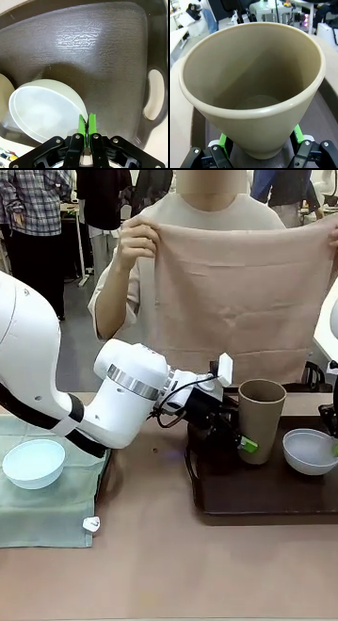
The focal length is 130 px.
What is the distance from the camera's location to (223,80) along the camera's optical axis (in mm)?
119

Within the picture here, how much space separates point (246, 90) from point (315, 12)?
233.5 cm

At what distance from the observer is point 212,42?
99 millimetres

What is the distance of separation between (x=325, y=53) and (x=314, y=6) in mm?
2008

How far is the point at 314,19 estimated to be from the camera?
1.842m

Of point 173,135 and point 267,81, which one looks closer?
point 267,81

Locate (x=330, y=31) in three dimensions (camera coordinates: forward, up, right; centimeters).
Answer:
(157.2, 79.2, 114.7)

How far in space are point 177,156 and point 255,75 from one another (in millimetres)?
212

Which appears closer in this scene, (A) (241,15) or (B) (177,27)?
(A) (241,15)

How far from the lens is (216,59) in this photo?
0.107 m

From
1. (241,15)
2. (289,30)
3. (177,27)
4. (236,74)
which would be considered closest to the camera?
(289,30)

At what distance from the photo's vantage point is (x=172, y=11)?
8.654 feet

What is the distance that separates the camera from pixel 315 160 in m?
0.085

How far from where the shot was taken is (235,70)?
0.124 metres

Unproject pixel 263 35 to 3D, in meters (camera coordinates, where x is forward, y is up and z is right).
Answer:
(0.108, 0.043, 0.009)

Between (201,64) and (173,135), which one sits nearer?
(201,64)

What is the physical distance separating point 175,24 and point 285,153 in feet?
12.348

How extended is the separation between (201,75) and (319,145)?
113 millimetres

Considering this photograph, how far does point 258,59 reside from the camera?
0.123 m

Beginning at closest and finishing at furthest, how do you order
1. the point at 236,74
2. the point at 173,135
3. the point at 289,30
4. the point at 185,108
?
the point at 289,30 < the point at 236,74 < the point at 173,135 < the point at 185,108

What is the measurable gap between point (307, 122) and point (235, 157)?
14.0 centimetres

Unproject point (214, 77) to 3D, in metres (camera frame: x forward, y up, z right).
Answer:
(0.110, 0.006, -0.035)

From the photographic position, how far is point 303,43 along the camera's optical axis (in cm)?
8.7
